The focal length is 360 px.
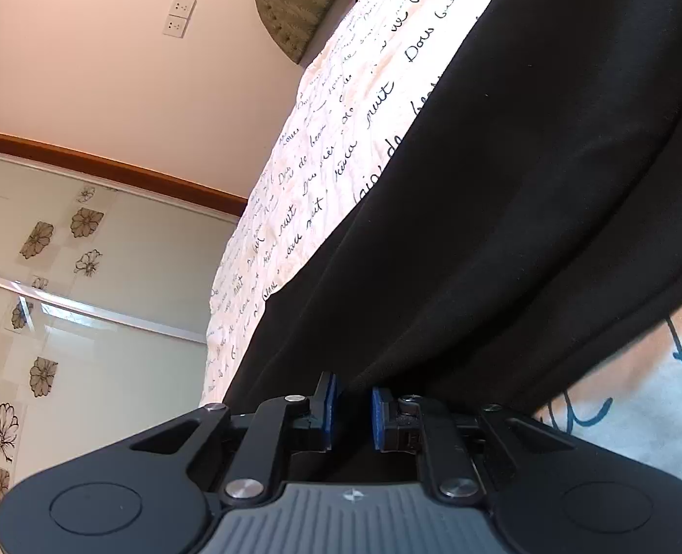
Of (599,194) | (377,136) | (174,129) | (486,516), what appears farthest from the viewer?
(174,129)

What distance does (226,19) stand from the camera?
1.098 m

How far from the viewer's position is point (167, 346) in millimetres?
1101

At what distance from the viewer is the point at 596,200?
0.079m

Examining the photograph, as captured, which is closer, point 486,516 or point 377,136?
point 486,516

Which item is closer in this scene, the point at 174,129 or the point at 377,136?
the point at 377,136

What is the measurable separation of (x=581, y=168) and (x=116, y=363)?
121.3 cm

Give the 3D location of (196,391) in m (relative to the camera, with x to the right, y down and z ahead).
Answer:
(-0.461, 0.357, 1.055)

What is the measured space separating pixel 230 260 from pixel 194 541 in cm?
76.8

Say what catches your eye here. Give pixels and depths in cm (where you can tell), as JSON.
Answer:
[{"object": "pants", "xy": [527, 212]}, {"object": "wall socket", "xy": [179, 14], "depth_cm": 104.9}]

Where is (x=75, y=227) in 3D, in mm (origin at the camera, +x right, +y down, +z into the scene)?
(-1106, -221, 1223)

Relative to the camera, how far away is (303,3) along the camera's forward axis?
105.5 centimetres

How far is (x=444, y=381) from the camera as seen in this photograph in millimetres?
114

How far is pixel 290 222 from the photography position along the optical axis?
428 mm

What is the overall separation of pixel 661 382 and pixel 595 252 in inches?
1.57

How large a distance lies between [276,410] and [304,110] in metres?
0.554

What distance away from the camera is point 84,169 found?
55.53 inches

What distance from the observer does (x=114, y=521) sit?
0.131 feet
